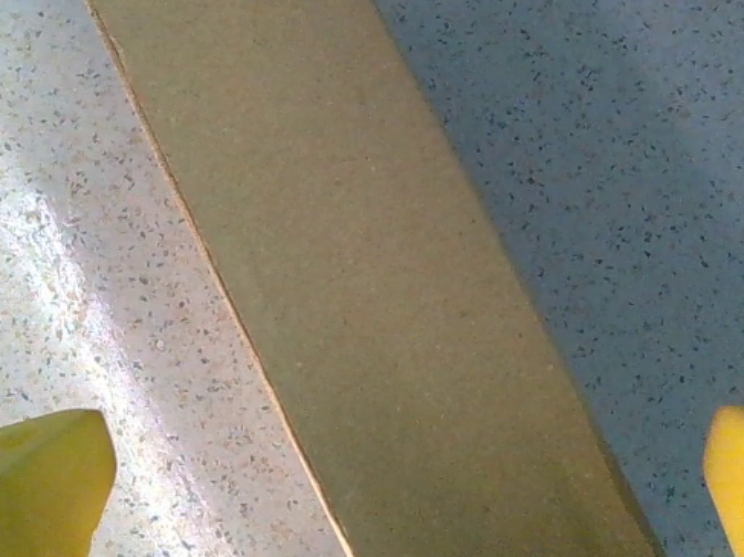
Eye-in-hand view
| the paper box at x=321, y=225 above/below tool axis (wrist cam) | Up 2.3 cm |
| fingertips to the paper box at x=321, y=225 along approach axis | 2.9 cm |
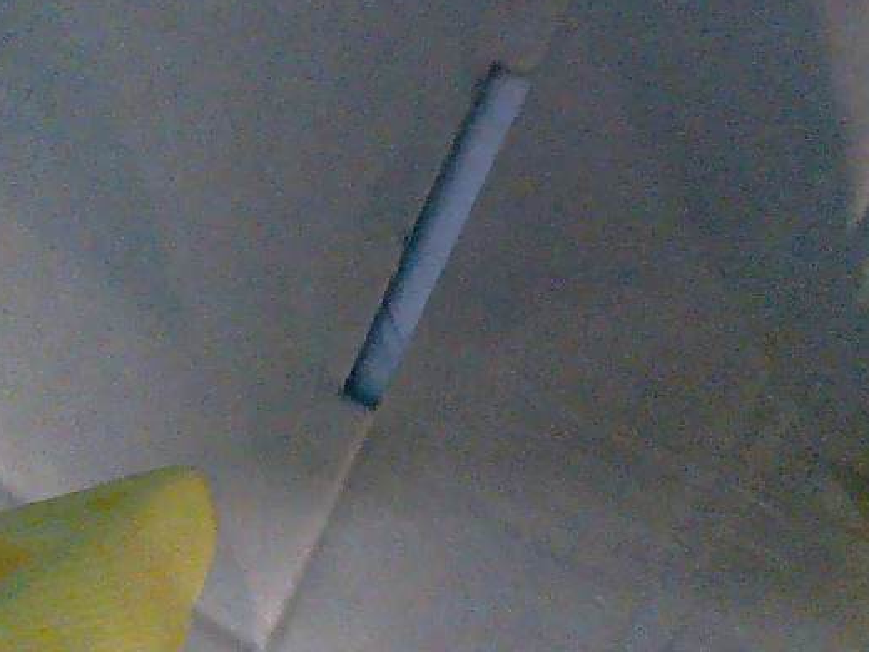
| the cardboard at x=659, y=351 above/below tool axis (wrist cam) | Up 1.6 cm |
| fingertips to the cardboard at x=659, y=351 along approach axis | 1.4 cm |
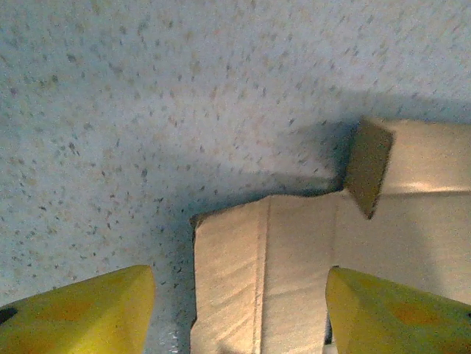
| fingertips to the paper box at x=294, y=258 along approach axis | 7.5 cm |
